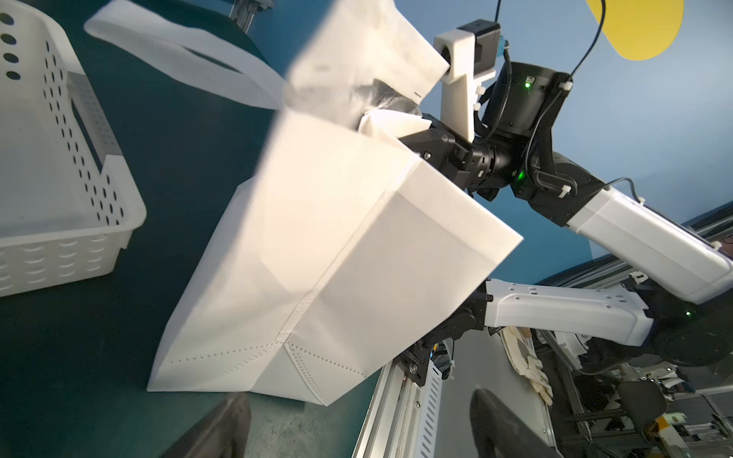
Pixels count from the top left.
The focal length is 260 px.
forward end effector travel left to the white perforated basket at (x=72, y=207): 15.5 cm
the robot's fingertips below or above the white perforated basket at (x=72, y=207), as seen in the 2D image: below
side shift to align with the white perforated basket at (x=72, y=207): left by 25.7 cm
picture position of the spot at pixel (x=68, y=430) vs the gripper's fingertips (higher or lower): lower
